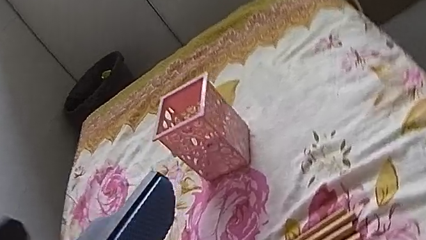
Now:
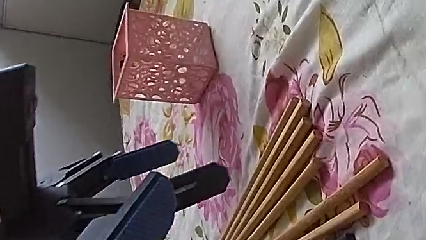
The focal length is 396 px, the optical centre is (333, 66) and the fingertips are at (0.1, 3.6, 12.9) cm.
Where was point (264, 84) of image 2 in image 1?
[313, 193]
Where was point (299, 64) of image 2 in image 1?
[353, 188]
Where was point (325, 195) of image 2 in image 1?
out of view
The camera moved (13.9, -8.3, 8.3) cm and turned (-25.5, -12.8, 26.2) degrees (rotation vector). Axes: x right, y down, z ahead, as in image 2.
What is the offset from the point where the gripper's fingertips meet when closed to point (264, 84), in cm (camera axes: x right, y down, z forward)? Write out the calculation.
Same point in image 1: (313, 193)
Lens distortion: small
Corrected for the turn = (313, 193) rotated by (25.5, 12.8, -26.2) degrees = (417, -6)
Shift in x = 417 - 264 = 153 px
Pixels from centre = 417 - 333 = 84 px
Depth = (focal length * move right - pixels from centre * move ahead) / shift = (396 * 13.9 - 84 * 8.3) / 153 = (5504.4 - 697.2) / 153 = 4807.2 / 153 = 31.4 cm
Right of the camera = (x - centre x) * depth / focal length = (264 - 333) * 31.4 / 396 = -5.5 cm
Down from the camera = (y - centre y) * depth / focal length = (84 - 66) * 31.4 / 396 = 1.4 cm
From the fingertips = (right, down, depth) - fingertips = (-5.5, 1.4, 31.4) - (0.1, 3.6, 12.9) = (-5.6, -2.2, 18.5) cm
Between the fingers? no
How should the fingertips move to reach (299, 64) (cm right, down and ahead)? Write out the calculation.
Same point in image 1: (353, 188)
Lens distortion: small
Corrected for the turn = (353, 188) rotated by (25.5, 12.8, -26.2) degrees = (454, -28)
Shift in x = 454 - 299 = 155 px
Pixels from centre = 454 - 333 = 121 px
Depth = (focal length * move right - pixels from centre * move ahead) / shift = (396 * 13.9 - 121 * 8.3) / 155 = (5504.4 - 1004.3) / 155 = 4500.1 / 155 = 29.0 cm
Right of the camera = (x - centre x) * depth / focal length = (299 - 333) * 29.0 / 396 = -2.5 cm
Down from the camera = (y - centre y) * depth / focal length = (64 - 66) * 29.0 / 396 = -0.1 cm
From the fingertips = (right, down, depth) - fingertips = (-2.5, -0.1, 29.0) - (0.1, 3.6, 12.9) = (-2.6, -3.7, 16.1) cm
Between the fingers? no
